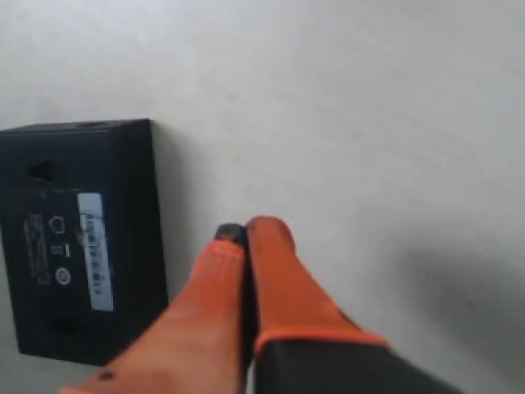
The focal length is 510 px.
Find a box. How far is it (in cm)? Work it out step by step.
Position in the image: (78, 238)
Edges: (3, 252), (161, 235)
Size in the image = √((161 - 3)² + (252 - 235)²) = 159 px
True size ≈ 5.2 cm
Distance from the camera = focal length · true size / size in the image = 510 · 5.2 / 159 = 16.7 cm
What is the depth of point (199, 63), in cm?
15.7
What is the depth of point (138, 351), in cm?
6.9
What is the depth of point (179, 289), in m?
0.174
